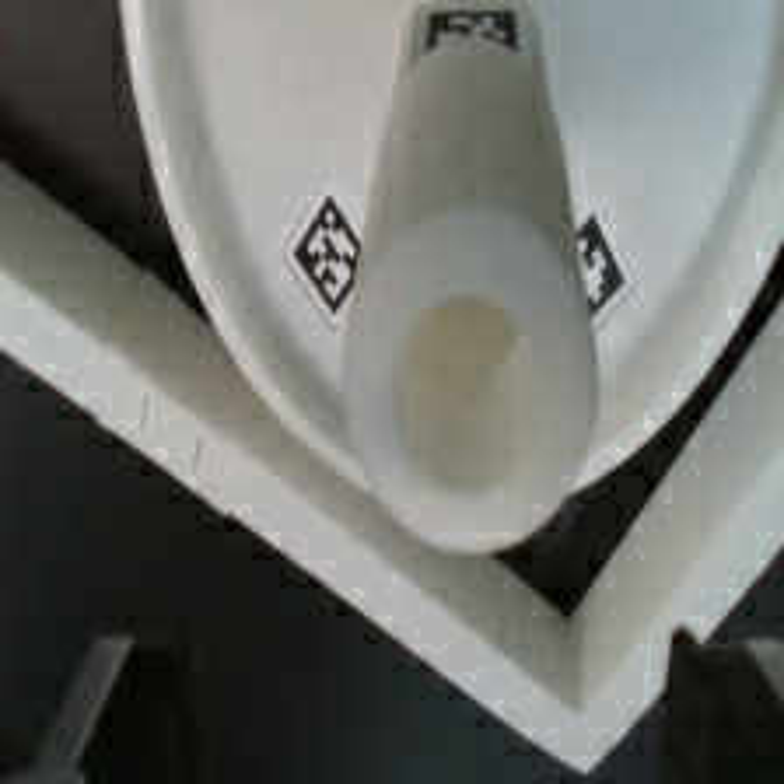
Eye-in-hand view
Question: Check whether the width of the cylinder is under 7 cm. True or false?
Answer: True

